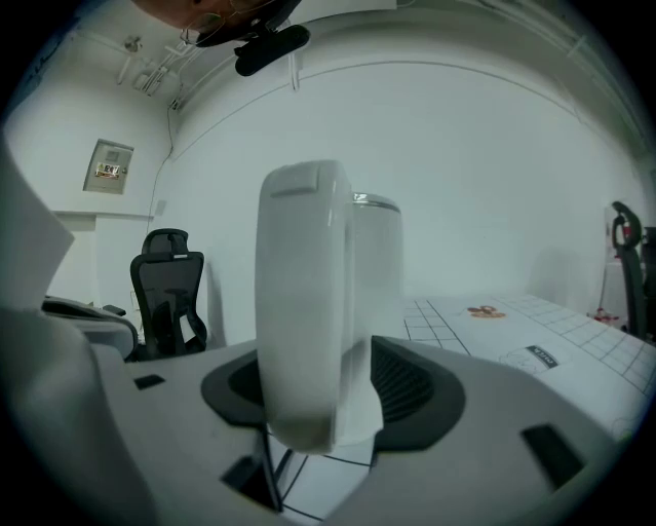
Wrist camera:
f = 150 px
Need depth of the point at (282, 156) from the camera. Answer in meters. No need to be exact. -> The depth is 0.70 meters.
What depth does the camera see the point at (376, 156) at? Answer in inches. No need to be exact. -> Close to 23 inches.
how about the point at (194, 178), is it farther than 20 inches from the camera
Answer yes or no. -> yes
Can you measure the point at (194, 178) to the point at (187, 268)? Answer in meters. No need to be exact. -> Looks like 0.80 meters.
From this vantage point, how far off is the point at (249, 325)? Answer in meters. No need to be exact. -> The point at (249, 325) sits about 0.84 meters away.
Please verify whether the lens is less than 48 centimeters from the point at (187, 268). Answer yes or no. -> no
